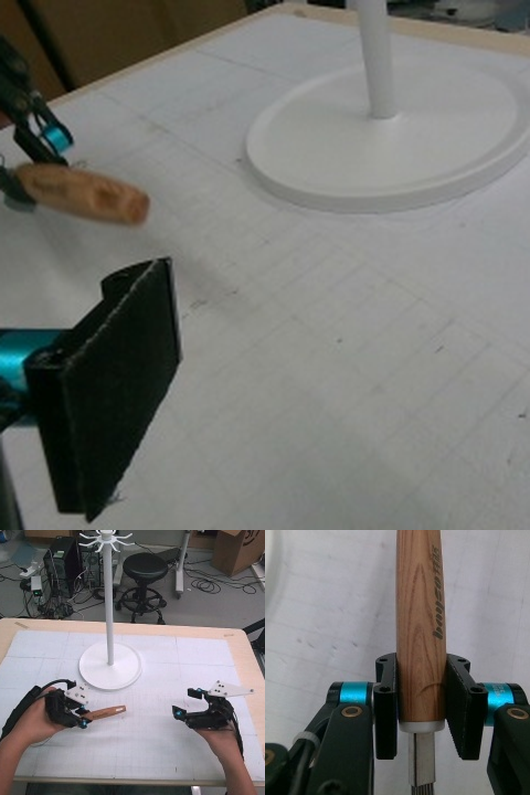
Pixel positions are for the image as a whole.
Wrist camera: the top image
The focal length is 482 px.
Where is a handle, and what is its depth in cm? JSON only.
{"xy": [85, 197], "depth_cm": 22.8}
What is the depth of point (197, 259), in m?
0.284
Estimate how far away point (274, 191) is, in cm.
31.6
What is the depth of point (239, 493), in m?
0.177
